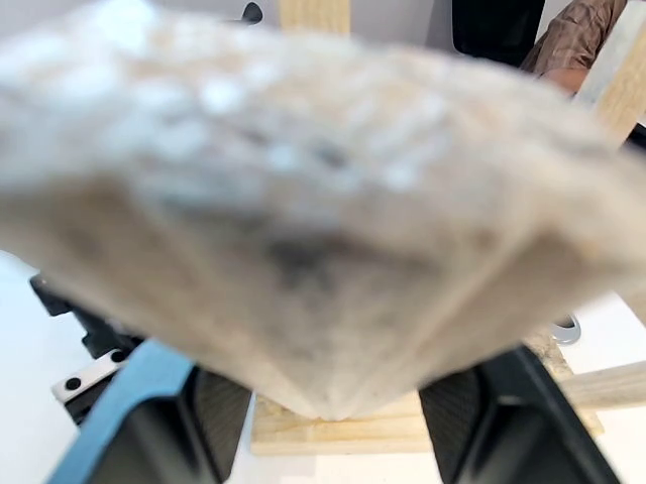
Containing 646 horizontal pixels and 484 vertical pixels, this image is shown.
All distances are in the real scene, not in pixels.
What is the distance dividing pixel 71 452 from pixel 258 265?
4.0cm

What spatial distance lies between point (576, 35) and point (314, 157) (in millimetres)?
1109

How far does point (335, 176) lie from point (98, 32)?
0.05 meters

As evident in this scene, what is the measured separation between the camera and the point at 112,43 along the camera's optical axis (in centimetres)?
5.0

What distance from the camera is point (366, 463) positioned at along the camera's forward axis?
0.695 feet

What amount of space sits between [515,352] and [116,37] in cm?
9.2

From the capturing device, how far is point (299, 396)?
70 millimetres

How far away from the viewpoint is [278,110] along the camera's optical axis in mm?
47

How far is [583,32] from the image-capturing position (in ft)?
2.49

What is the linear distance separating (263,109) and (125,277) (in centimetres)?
3.2

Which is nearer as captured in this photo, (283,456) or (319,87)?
(319,87)

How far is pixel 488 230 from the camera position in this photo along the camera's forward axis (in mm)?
43

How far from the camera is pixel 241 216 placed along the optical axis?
4.0cm

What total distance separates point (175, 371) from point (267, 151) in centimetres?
4.4

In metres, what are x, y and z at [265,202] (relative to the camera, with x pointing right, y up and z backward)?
(-0.008, 0.007, -0.041)

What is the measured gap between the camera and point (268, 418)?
0.21 metres

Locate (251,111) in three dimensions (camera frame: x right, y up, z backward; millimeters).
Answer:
(-11, 22, -46)

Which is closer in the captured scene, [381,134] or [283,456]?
[381,134]

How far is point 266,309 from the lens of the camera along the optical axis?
0.158 feet

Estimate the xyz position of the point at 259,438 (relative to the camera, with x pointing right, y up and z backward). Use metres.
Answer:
(-0.046, -0.124, -0.211)

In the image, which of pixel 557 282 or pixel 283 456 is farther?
pixel 283 456
